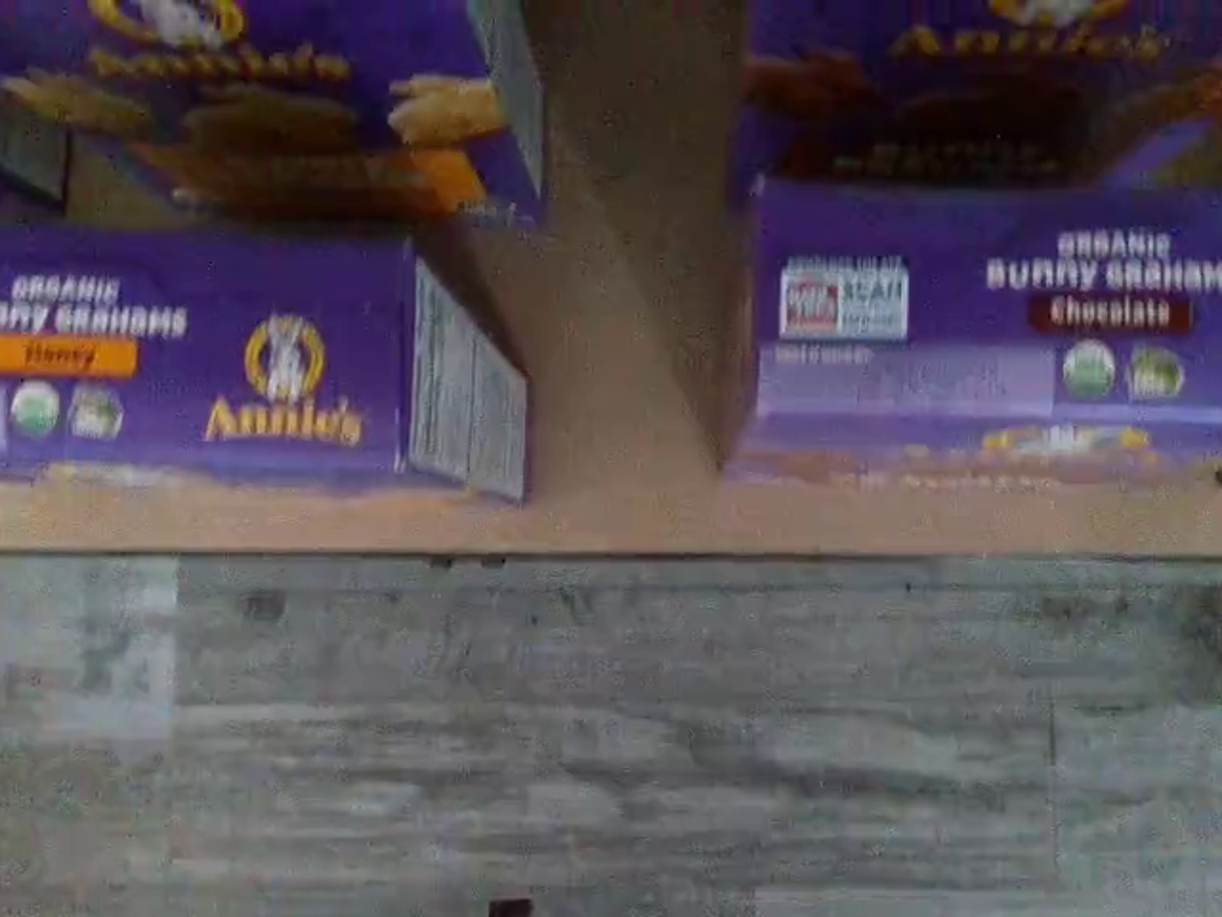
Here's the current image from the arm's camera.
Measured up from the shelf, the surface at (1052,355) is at 20.3 cm.
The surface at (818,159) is 5.9 cm above the shelf.
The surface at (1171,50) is 14.0 cm above the shelf.
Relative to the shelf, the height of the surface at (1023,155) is 6.6 cm.
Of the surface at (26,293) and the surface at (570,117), the surface at (26,293) is higher.
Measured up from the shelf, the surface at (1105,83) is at 12.0 cm.
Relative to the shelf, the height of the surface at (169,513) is 0.0 cm.
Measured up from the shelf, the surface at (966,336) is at 20.3 cm.
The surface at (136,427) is 20.1 cm above the shelf.
